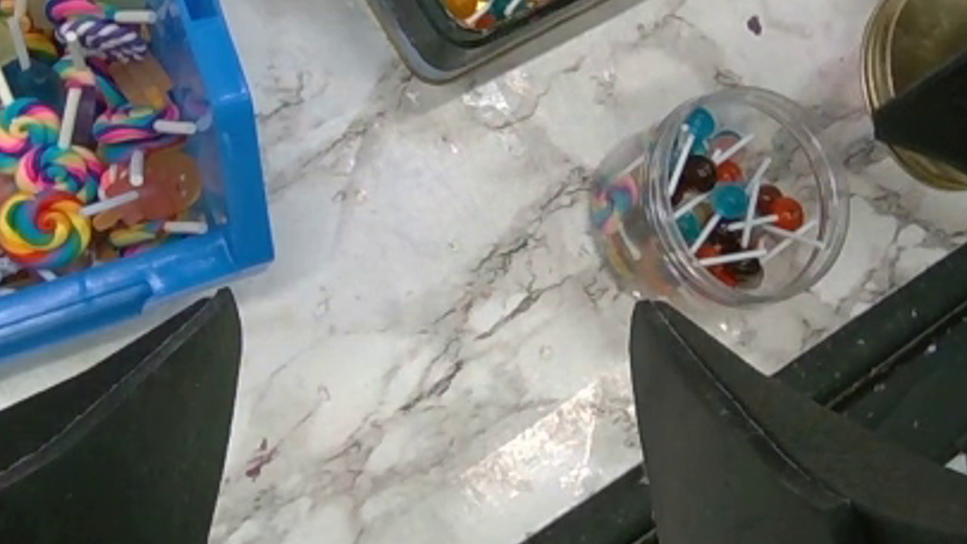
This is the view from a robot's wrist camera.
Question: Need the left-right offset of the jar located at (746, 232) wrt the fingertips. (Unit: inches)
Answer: right 4.4 in

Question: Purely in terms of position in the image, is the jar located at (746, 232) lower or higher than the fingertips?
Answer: higher

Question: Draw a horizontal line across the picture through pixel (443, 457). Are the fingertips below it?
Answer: no

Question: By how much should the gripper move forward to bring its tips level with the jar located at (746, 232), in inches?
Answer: 5.6 in

